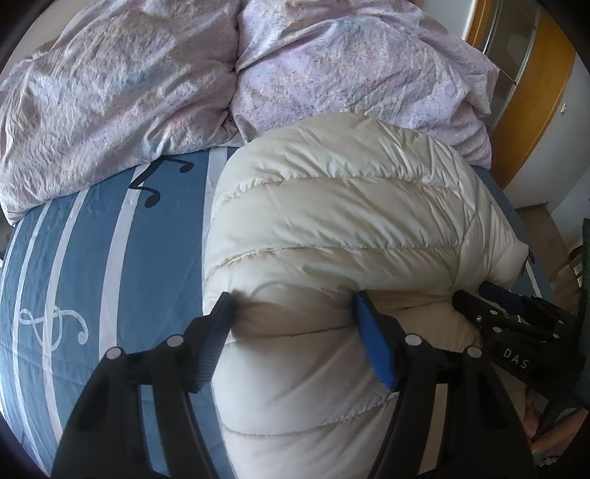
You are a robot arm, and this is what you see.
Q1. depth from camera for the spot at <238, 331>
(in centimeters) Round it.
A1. 12 centimeters

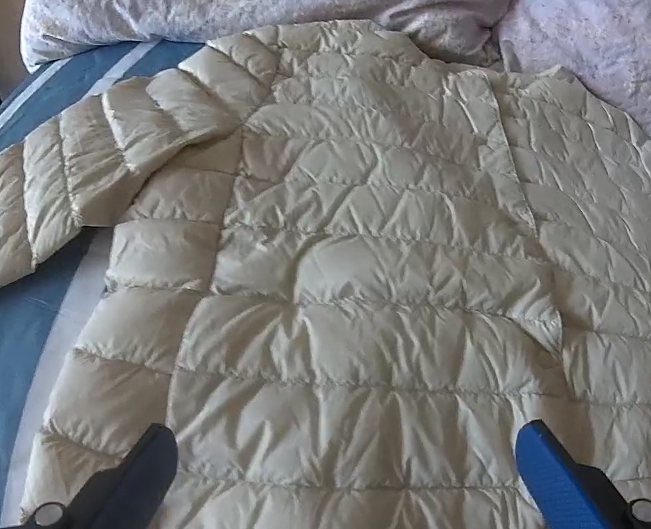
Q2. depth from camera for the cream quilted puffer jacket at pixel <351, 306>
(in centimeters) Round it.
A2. 21 centimeters

